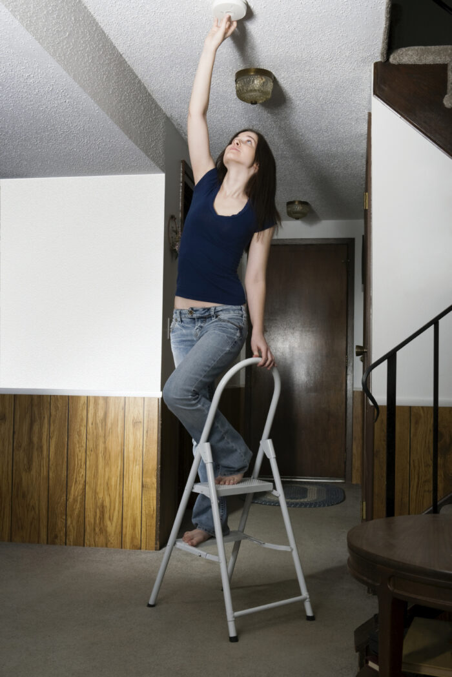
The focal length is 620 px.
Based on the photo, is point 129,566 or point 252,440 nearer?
point 129,566

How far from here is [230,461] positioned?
7.08 feet

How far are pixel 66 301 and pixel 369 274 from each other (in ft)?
5.29

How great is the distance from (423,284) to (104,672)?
1883 millimetres

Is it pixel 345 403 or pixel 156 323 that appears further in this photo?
pixel 345 403

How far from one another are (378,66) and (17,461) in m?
2.64

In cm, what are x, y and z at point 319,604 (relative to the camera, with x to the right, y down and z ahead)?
(35, 100, 233)

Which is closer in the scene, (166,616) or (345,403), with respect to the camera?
(166,616)

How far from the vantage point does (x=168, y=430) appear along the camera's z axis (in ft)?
10.8

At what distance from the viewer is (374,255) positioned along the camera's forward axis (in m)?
2.66

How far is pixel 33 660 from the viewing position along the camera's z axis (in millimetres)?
1848

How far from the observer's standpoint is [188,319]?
7.13 feet

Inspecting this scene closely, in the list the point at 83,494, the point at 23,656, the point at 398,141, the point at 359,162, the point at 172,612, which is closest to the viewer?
the point at 23,656

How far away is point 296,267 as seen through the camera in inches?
221

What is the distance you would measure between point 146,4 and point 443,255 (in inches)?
60.7

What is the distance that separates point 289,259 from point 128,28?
3333 mm

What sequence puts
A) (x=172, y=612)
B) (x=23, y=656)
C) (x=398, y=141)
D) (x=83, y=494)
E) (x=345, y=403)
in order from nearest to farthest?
1. (x=23, y=656)
2. (x=172, y=612)
3. (x=398, y=141)
4. (x=83, y=494)
5. (x=345, y=403)

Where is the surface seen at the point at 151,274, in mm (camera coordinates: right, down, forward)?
(-393, -337, 3246)

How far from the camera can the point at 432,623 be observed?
4.90ft

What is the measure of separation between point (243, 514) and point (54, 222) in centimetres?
195

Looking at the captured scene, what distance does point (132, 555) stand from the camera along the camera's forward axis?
300 centimetres

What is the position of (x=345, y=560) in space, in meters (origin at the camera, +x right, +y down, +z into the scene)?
(0.57, 1.06, 2.94)

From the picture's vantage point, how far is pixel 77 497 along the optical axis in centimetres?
320
